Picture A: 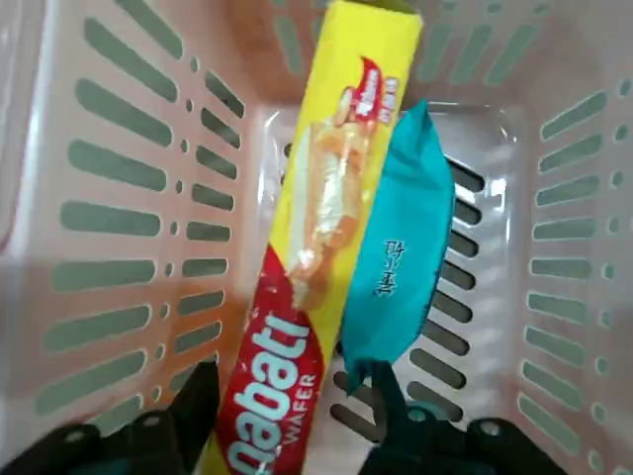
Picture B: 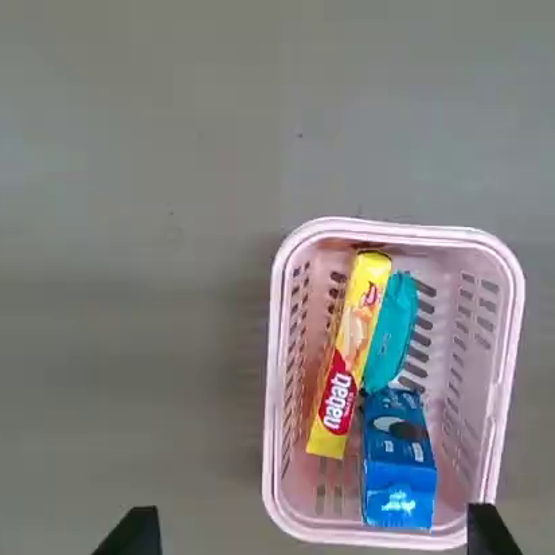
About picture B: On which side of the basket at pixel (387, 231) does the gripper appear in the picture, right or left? Left
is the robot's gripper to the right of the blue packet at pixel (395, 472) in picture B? No
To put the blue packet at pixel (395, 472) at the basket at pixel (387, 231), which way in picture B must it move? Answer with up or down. Up
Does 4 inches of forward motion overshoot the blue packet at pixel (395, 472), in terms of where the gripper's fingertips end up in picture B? No
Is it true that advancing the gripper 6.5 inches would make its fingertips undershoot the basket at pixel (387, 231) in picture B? Yes
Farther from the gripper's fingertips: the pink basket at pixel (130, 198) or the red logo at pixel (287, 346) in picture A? The pink basket
